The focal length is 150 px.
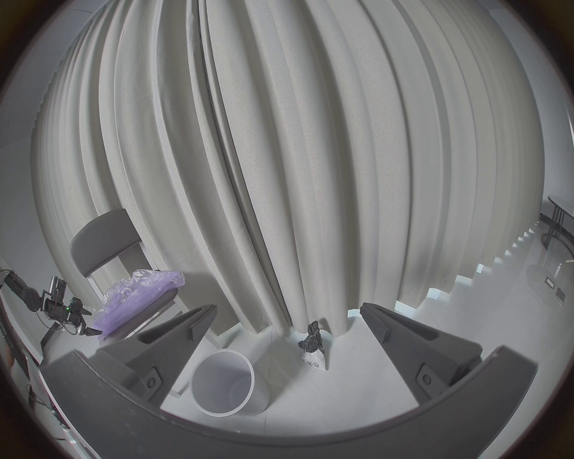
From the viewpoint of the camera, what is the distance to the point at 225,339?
2.282 feet

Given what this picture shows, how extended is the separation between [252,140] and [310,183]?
7.16 inches

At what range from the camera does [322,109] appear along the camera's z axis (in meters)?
0.297

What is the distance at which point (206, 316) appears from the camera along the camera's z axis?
7.7 cm

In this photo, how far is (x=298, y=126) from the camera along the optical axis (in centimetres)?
32.4

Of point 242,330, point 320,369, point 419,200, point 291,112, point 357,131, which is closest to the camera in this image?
point 291,112

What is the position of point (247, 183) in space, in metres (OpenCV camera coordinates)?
(-0.109, -0.128, 0.405)

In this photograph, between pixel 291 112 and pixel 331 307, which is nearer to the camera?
pixel 291 112

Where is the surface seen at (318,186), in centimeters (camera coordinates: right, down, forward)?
(7.5, -10.4, 35.9)

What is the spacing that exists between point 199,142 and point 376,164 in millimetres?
534

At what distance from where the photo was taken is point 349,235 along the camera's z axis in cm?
51.7

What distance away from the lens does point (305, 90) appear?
274mm

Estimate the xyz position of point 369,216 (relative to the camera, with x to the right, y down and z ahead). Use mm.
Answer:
(262, -43, 457)

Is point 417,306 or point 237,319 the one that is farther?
point 237,319

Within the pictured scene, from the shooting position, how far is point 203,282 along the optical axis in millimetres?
616

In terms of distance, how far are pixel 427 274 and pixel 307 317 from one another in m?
0.542

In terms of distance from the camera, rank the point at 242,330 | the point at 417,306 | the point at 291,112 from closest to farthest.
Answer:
the point at 291,112 → the point at 417,306 → the point at 242,330

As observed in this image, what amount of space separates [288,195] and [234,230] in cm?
18.0

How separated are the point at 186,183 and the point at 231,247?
0.265 m

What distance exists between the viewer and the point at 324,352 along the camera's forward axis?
55.8 centimetres

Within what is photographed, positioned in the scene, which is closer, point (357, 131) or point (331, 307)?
point (357, 131)

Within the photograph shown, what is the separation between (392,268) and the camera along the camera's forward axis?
1.581 feet

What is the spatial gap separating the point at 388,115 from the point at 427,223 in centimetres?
38.5
